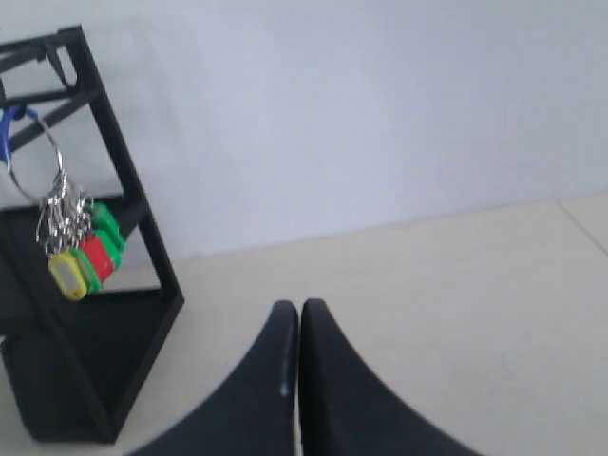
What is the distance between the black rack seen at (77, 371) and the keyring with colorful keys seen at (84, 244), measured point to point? 13.2 centimetres
